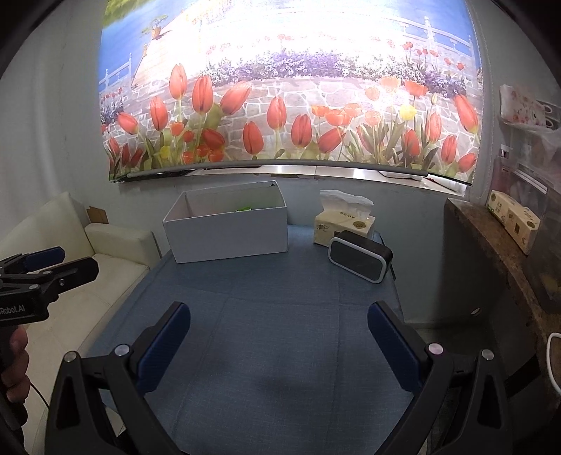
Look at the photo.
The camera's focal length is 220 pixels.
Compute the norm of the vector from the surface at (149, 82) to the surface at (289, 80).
about 50.1cm
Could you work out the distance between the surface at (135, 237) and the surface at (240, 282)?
about 74.4cm
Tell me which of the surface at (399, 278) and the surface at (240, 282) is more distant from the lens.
the surface at (399, 278)
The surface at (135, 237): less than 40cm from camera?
no
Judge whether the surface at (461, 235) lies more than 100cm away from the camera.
no
